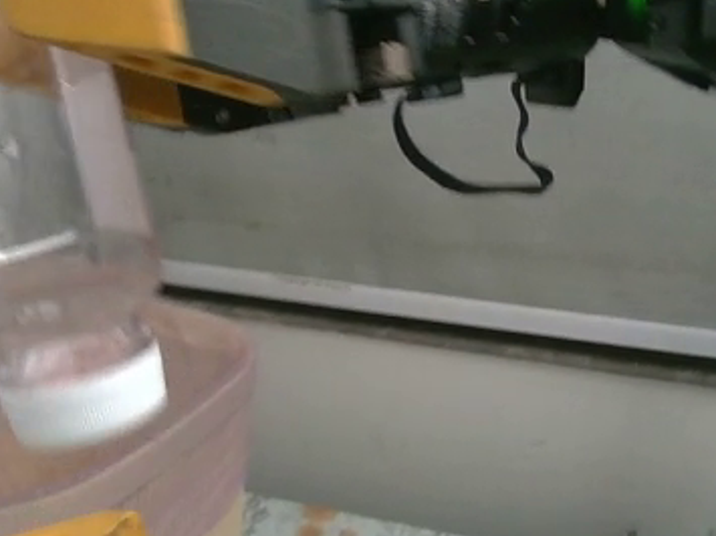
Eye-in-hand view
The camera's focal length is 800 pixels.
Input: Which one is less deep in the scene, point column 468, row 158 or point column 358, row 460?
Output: Point column 468, row 158
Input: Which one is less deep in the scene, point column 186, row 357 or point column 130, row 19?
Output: Point column 130, row 19
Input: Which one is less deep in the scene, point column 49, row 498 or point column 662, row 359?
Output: Point column 49, row 498
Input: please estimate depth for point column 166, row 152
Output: 91.9 centimetres
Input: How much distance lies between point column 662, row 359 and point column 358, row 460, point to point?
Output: 38.9 centimetres
